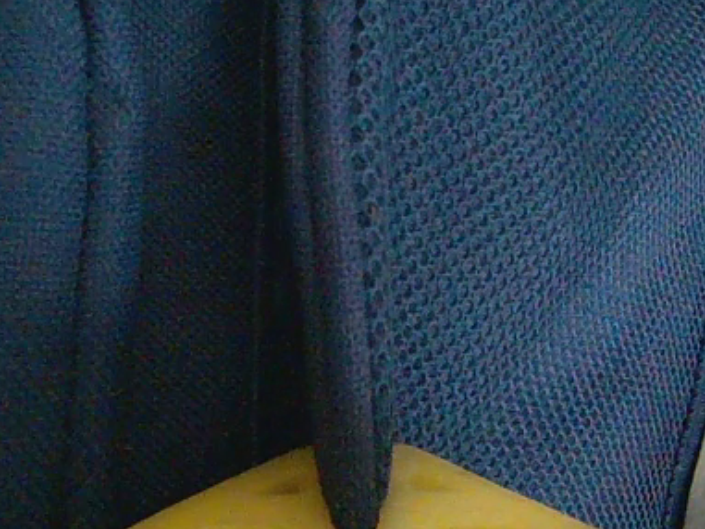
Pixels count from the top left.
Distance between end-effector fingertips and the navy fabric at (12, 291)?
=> 54 millimetres
